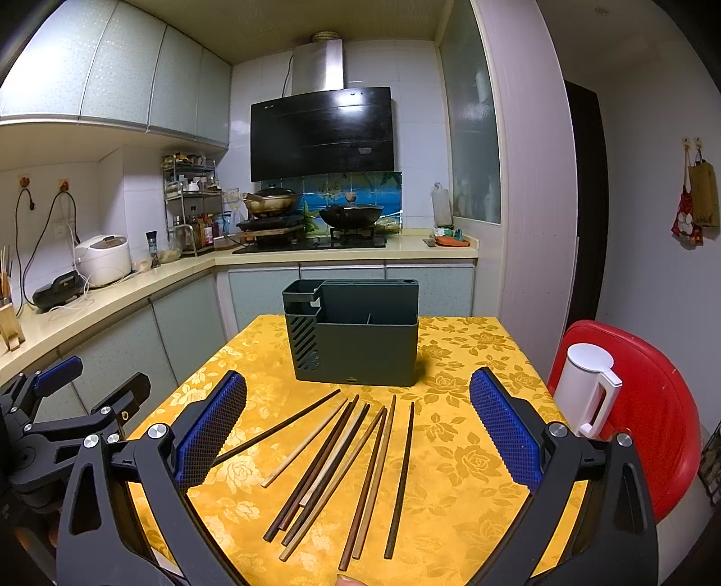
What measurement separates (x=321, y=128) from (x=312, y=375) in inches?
55.13

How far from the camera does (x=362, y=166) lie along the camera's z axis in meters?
1.41

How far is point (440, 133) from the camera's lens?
1408 millimetres

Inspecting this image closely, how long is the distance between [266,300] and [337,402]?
0.92 m

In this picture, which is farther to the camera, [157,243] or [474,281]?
[157,243]

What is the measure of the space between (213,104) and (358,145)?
0.98 m

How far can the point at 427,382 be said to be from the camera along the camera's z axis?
446 millimetres

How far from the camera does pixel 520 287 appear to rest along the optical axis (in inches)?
32.62

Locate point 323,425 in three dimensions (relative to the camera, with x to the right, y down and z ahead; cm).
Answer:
(-4.8, 18.1, 35.7)

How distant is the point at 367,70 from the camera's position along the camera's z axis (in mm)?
1308

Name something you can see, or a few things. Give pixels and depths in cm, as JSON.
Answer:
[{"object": "yellow tablecloth", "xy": [455, 455], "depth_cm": 28.9}, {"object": "dark green organizer", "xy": [361, 347], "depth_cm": 42.8}]

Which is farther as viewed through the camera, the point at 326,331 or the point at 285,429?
the point at 326,331

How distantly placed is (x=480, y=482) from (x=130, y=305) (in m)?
1.01

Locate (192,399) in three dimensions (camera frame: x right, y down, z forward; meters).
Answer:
(-0.290, 0.181, 0.401)

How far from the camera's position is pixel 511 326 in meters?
0.87

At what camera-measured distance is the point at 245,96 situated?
4.612ft

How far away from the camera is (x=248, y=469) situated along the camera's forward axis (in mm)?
275

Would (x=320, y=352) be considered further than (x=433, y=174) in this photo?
No
